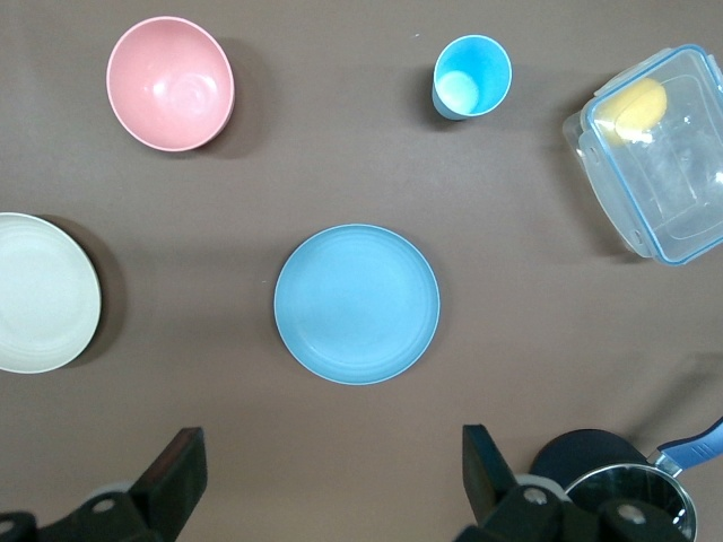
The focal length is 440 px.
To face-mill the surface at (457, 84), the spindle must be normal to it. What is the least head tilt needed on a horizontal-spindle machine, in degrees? 89
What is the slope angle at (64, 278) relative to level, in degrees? 3
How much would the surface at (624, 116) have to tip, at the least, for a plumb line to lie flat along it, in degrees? 85
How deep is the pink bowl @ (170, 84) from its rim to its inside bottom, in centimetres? 3.7
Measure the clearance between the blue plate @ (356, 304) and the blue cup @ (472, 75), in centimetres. 14.0
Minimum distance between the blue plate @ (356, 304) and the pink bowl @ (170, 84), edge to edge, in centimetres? 15.9
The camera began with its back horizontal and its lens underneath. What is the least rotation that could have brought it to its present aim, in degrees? 8
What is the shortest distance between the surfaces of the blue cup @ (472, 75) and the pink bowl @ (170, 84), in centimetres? 21.4
